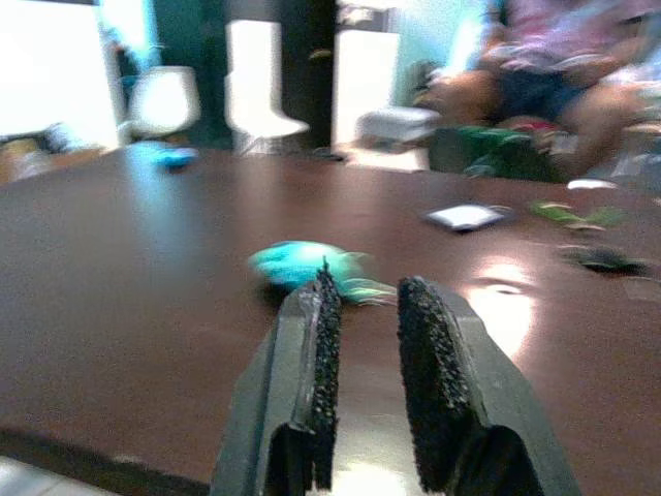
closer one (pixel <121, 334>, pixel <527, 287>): Pixel <121, 334>.
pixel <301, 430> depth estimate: 2.6 in.
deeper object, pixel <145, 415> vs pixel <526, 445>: Pixel <145, 415>.
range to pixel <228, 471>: 2.5 in.
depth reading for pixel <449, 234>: 21.4 in.
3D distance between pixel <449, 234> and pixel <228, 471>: 20.2 in.
